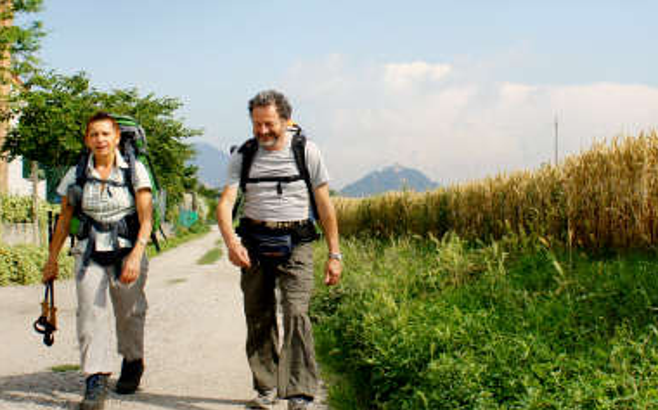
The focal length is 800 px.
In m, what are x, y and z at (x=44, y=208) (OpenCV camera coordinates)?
(-7.65, 0.06, 22.17)

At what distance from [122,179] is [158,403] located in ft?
5.61

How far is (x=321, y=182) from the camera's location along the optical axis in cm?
595

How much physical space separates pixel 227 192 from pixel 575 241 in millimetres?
4644

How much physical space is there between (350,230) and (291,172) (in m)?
20.4

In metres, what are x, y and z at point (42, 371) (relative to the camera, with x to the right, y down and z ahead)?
(-2.53, 1.46, 7.41)

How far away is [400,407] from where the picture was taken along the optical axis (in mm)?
5397

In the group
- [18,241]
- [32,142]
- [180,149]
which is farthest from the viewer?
[180,149]

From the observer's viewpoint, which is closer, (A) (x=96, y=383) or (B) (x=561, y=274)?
(A) (x=96, y=383)

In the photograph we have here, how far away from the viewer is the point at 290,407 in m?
5.59

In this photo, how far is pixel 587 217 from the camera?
877 cm

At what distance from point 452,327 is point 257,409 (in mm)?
1586

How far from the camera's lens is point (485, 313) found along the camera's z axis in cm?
647

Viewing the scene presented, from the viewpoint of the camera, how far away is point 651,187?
7581mm

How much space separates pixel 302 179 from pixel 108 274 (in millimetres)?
1636

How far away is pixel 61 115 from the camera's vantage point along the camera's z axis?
2624cm

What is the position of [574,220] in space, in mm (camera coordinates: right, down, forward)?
(2784, 173, 9012)

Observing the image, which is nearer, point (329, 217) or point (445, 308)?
point (329, 217)

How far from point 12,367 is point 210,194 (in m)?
72.1

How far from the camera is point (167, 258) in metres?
29.0

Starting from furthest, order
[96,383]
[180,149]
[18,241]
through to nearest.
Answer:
[180,149], [18,241], [96,383]

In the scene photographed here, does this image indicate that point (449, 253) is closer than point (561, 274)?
No

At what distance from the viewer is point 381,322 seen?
295 inches
